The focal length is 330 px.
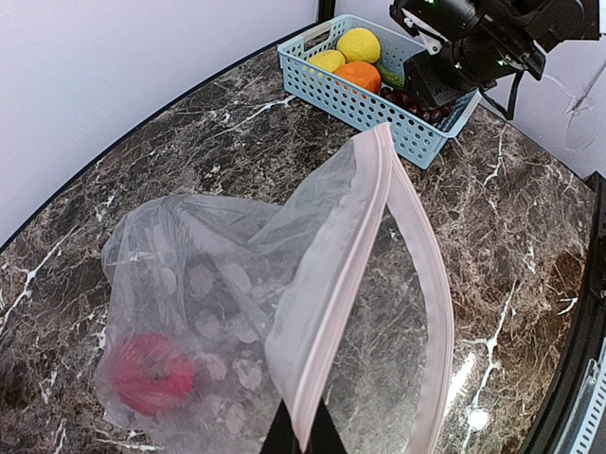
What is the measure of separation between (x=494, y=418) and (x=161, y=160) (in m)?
0.55

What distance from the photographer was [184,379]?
0.950 feet

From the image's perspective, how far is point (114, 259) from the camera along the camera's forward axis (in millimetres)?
355

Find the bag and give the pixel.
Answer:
(208, 274)

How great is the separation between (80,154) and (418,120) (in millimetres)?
502

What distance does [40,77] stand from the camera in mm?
307

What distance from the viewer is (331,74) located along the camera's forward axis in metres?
0.41

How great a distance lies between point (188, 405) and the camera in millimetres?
282

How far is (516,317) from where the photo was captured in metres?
0.33

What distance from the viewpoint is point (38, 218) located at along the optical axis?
386 mm

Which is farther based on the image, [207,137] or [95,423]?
[207,137]

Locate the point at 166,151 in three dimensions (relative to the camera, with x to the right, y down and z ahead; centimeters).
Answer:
(-19.0, -11.3, 44.7)

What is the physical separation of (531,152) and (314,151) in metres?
0.41

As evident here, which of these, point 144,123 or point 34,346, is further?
point 144,123

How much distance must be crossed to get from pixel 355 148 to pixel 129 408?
1.062ft

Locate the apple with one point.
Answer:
[150, 374]

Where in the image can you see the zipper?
(346, 284)

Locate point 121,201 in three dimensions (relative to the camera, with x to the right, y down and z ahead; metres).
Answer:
(-0.238, -0.036, 0.403)

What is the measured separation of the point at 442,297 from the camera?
0.15 m

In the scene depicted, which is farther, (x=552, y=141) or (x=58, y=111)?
(x=552, y=141)
